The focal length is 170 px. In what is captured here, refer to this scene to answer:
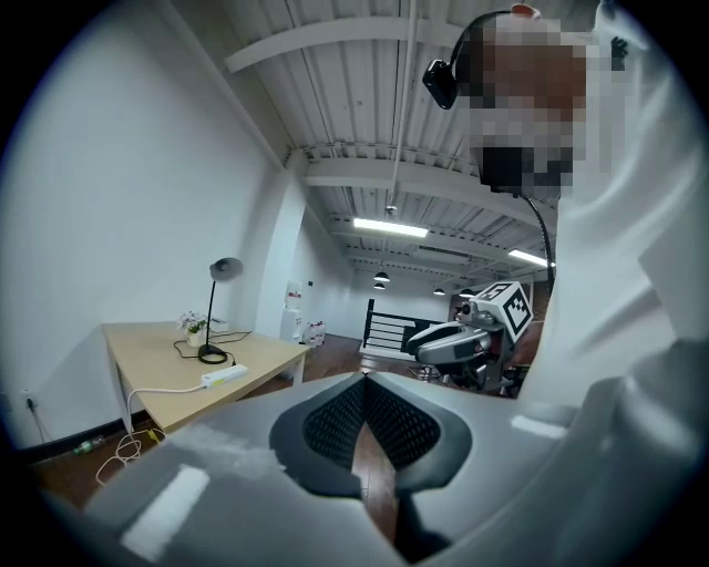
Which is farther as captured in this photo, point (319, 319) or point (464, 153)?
point (319, 319)

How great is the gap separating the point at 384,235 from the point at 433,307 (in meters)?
2.48

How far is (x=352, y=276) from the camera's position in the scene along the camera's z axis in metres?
4.73

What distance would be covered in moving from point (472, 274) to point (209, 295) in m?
5.50

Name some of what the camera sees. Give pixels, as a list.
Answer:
- lamp (211,315)

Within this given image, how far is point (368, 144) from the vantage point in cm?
160.9

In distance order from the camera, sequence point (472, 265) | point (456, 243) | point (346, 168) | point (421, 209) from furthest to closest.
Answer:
1. point (472, 265)
2. point (456, 243)
3. point (421, 209)
4. point (346, 168)

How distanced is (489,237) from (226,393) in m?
4.26

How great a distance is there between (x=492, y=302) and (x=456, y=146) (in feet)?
6.95

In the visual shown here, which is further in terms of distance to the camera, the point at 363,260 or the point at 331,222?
the point at 363,260

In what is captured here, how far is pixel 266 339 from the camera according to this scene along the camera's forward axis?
1.11 metres

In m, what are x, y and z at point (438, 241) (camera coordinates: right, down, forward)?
(1.739, -0.942, 3.303)

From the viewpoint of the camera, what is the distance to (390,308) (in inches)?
179.85

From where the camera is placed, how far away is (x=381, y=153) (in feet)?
5.63

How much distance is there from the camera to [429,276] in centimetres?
452.0

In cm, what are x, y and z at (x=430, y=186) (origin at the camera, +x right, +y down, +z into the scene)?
(86.1, -116.2, 169.4)

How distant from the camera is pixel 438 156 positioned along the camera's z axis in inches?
60.81

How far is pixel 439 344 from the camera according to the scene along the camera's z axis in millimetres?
188
